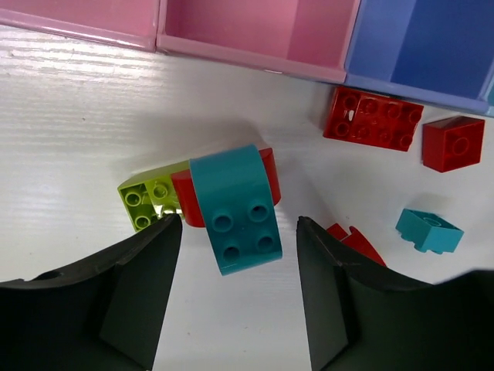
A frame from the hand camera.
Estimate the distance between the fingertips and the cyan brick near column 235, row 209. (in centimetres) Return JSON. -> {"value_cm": 1.8}
